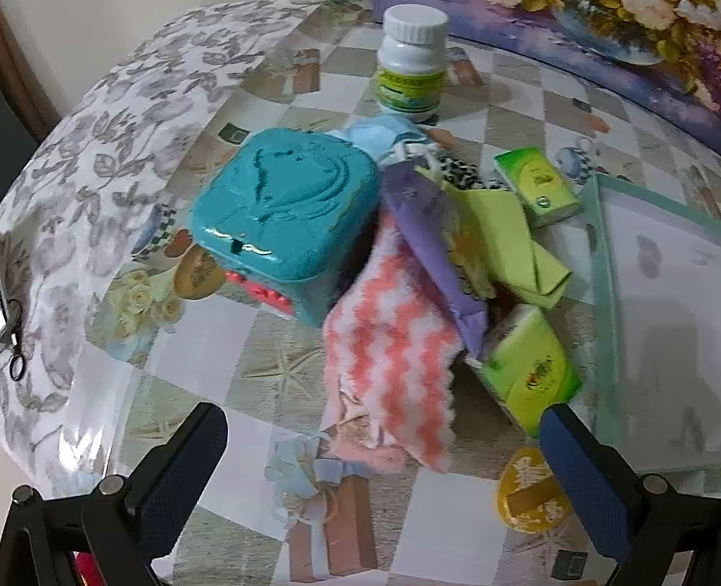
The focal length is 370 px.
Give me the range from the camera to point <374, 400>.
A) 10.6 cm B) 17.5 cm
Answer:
B) 17.5 cm
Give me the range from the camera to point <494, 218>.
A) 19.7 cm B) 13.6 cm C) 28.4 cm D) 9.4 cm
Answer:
A) 19.7 cm
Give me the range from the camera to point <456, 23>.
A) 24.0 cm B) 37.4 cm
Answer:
B) 37.4 cm
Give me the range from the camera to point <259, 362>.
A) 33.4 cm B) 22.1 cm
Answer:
B) 22.1 cm
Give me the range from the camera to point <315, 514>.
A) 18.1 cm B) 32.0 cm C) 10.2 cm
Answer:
A) 18.1 cm
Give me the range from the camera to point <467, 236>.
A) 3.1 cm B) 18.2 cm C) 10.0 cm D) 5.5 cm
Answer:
B) 18.2 cm
